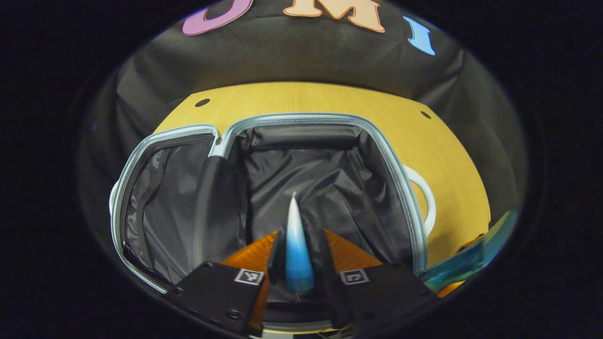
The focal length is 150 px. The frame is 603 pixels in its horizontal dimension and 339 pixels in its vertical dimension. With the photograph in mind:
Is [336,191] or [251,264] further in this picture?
[336,191]

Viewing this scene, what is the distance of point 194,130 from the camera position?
0.672 ft

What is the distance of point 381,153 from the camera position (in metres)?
0.186

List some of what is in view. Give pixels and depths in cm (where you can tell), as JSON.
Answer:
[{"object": "suitcase", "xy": [330, 120], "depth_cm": 21.6}, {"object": "mesh pocket", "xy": [165, 207]}, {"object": "yellow table", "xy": [443, 155]}, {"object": "white-and-blue tube", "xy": [297, 245], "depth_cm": 13.1}]

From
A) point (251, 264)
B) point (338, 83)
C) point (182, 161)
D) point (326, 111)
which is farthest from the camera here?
point (338, 83)

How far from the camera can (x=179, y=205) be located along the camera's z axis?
15.9 centimetres

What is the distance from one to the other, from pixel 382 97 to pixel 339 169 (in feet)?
1.480

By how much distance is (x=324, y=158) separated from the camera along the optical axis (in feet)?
0.819

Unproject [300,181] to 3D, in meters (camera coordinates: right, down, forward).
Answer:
(-0.001, 0.015, 0.227)

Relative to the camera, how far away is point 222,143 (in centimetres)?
18.1

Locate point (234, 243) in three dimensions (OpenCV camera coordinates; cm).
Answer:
(-7.5, 9.2, 14.2)

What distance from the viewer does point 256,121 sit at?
208 millimetres

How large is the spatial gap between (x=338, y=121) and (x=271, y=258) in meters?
0.219

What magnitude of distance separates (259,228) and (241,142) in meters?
0.146

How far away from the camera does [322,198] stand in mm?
211

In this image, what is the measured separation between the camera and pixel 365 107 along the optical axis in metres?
0.383

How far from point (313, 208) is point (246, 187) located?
0.102m

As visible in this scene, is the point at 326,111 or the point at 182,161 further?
the point at 326,111
